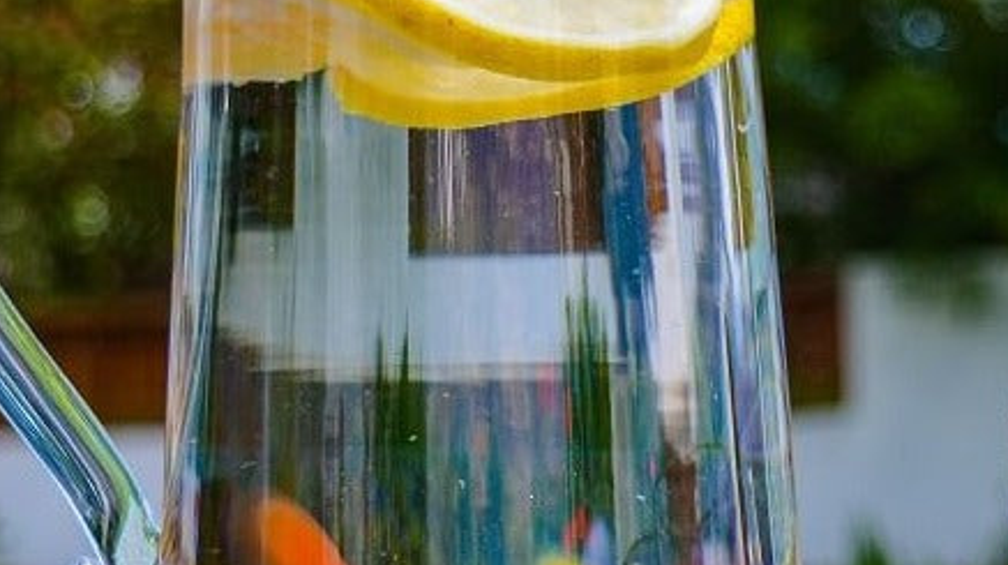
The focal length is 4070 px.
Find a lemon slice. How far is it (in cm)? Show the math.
Pixel: (490, 95)
Edge pixels: (333, 86), (748, 40)
Apparent size = √((748 - 333)² + (86 - 40)²) = 418 px
Physical size ≈ 6.7 cm
Distance = focal length · physical size / apparent size = 4070 · 6.7 / 418 = 65.2 cm
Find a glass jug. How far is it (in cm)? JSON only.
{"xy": [420, 280], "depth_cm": 64.9}
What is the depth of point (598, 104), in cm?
65.6
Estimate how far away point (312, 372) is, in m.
0.655
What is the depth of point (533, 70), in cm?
65.1
